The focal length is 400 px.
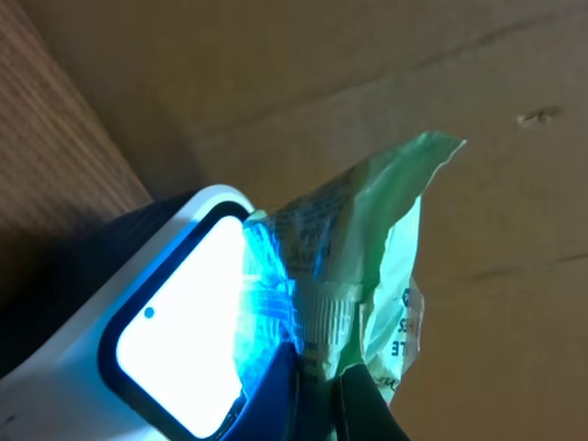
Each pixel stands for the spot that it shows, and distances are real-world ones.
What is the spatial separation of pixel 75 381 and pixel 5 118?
0.131 metres

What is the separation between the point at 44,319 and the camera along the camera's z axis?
130 mm

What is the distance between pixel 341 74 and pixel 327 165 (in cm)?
5.3

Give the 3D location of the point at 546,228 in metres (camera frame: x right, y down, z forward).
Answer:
(0.148, 0.005, 0.220)

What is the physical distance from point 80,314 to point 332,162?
152 millimetres

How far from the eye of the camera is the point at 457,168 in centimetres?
21.4

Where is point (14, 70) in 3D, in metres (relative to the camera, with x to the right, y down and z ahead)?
(-0.129, -0.070, 0.193)

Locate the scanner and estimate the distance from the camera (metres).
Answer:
[180, 331], 0.144 metres

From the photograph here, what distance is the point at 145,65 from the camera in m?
0.226

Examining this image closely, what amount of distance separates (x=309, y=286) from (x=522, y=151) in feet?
0.575

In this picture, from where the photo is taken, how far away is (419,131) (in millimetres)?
209

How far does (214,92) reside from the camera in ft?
0.739

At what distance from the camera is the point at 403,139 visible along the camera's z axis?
0.213 meters

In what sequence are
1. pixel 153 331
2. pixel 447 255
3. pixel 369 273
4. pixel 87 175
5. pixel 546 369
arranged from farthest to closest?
pixel 546 369 → pixel 447 255 → pixel 87 175 → pixel 153 331 → pixel 369 273

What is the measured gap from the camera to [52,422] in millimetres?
113

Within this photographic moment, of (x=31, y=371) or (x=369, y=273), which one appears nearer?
(x=369, y=273)

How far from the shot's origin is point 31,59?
0.203 metres

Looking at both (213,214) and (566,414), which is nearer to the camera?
(213,214)

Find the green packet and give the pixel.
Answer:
[377, 233]
